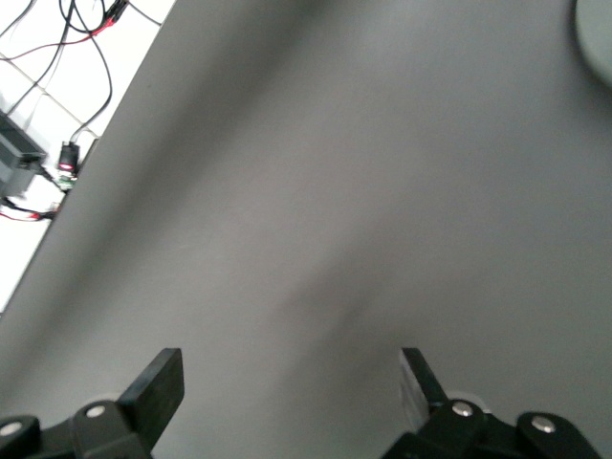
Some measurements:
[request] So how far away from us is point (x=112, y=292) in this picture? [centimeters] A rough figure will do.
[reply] Estimated at 76 cm.
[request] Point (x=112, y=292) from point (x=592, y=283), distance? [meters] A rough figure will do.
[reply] That's roughly 0.86 m.
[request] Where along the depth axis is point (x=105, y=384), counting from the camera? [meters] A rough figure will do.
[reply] Looks like 0.83 m.
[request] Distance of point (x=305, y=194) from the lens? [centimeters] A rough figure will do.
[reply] It's 62 cm away.
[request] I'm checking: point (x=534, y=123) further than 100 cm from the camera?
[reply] No.
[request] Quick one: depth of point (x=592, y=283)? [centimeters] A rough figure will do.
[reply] Somewhere near 56 cm.
